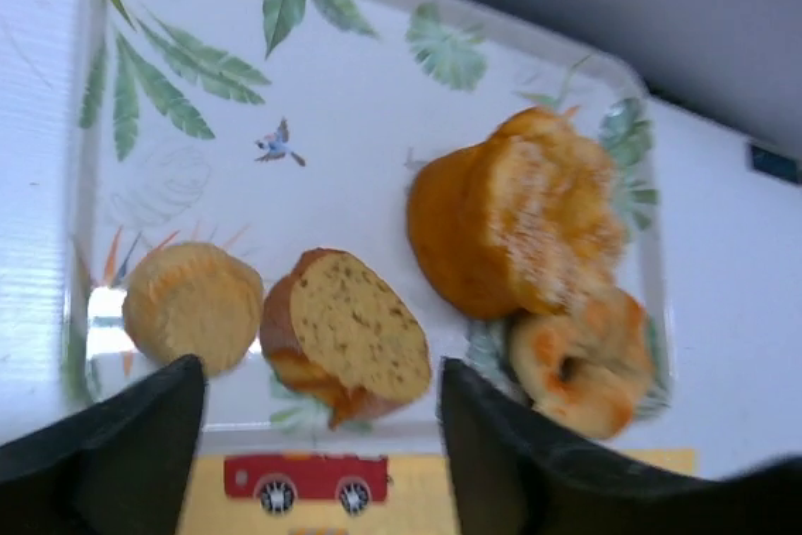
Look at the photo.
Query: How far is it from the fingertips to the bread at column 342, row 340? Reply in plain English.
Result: The separation between the fingertips and the bread at column 342, row 340 measures 6.2 in.
